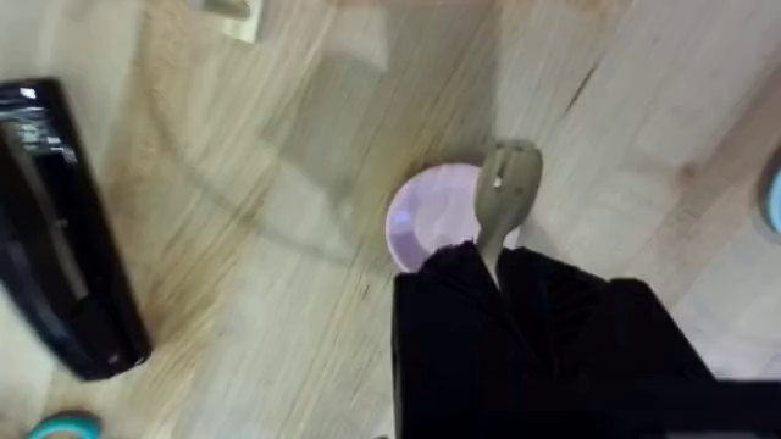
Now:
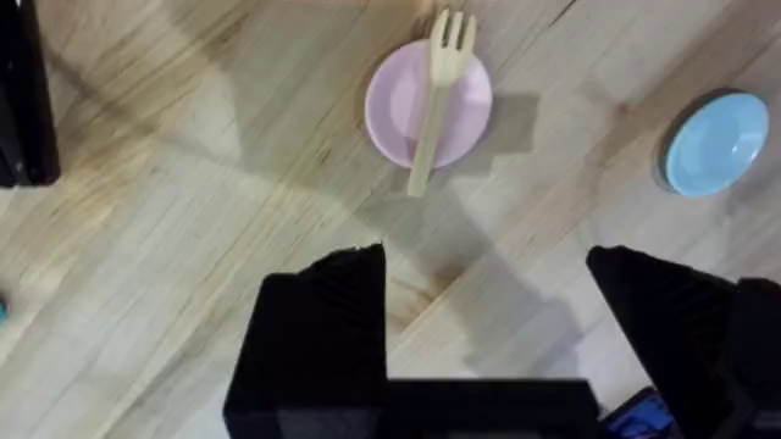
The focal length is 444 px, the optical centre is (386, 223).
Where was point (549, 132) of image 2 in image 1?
[602, 216]
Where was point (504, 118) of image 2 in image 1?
[543, 215]
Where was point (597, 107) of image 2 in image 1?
[653, 178]
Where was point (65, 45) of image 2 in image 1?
[135, 251]
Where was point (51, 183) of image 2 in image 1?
[145, 360]
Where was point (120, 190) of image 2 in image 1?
[199, 354]
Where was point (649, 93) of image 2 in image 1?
[718, 147]
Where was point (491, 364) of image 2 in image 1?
out of view
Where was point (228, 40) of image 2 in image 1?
[255, 215]
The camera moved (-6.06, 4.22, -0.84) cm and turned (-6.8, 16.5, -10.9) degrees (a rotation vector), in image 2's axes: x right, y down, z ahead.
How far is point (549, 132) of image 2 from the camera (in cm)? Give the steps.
Match in image 1: (602, 216)
Lens distortion: small
Corrected for the turn = (602, 216) rotated by (6.8, -16.5, 10.9) degrees = (463, 192)
Disparity in x = 463 − 549 = -86 px
Pixels from centre = 463 − 386 = 77 px
Depth = (focal length × move right − pixels from centre × move ahead) / disparity = (444 × (-6.06) − 77 × (-0.84)) / (-86) = (-2690.64 − (-64.68)) / (-86) = -2625.96 / (-86) = 30.5 cm
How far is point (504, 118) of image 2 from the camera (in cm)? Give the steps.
Match in image 1: (543, 215)
Lens distortion: small
Corrected for the turn = (543, 215) rotated by (6.8, -16.5, 10.9) degrees = (414, 180)
Disparity in x = 414 − 504 = -90 px
Pixels from centre = 414 − 386 = 28 px
Depth = (focal length × move right − pixels from centre × move ahead) / disparity = (444 × (-6.06) − 28 × (-0.84)) / (-90) = (-2690.64 − (-23.52)) / (-90) = -2667.12 / (-90) = 29.6 cm
